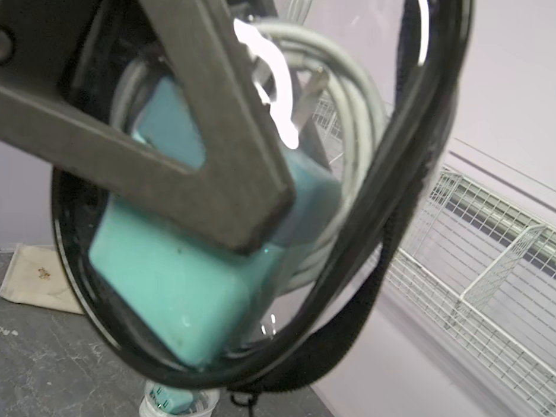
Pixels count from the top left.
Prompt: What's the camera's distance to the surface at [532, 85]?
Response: I'd estimate 51.0 centimetres.

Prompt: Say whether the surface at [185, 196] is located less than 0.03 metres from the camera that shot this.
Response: No.

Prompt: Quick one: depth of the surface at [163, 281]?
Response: Approximately 8.6 centimetres.

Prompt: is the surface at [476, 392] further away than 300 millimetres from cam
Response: Yes.

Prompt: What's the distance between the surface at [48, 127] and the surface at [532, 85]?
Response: It's about 56.9 centimetres.

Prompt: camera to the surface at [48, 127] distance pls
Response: It's 7.4 centimetres away.

